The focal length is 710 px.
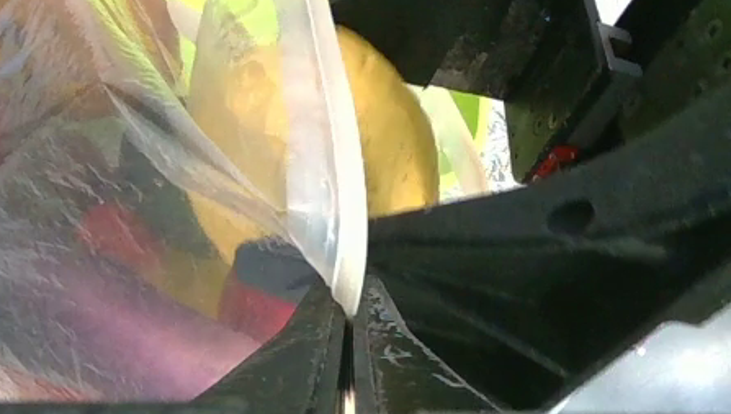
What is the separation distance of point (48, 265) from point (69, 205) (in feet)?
0.061

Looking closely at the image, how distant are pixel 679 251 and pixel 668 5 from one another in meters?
0.089

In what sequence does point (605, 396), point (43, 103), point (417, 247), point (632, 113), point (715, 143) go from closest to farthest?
point (715, 143) → point (417, 247) → point (632, 113) → point (43, 103) → point (605, 396)

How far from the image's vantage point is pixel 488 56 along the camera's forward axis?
22.4 cm

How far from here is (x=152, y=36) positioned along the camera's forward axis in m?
0.228

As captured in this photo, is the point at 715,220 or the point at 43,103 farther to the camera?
the point at 43,103

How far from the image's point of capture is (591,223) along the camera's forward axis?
12.5 centimetres

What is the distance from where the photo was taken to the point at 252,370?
0.299 feet

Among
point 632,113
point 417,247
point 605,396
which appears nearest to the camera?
point 417,247

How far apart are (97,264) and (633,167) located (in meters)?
0.146

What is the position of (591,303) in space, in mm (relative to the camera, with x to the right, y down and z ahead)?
(46, 20, 143)

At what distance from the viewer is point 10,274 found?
0.205 meters

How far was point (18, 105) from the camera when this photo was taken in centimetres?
21.8

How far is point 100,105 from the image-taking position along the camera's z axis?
20.1 cm

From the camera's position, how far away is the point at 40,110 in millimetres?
212

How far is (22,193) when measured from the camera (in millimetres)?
206

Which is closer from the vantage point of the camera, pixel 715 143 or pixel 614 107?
pixel 715 143

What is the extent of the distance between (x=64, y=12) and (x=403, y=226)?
145 millimetres

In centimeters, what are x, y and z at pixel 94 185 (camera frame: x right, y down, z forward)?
(-7.8, -0.6, 20.0)

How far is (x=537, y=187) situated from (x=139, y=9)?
0.540 ft

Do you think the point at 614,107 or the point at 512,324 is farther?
the point at 614,107

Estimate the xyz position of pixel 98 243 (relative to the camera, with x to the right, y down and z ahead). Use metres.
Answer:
(-0.075, 0.010, 0.198)
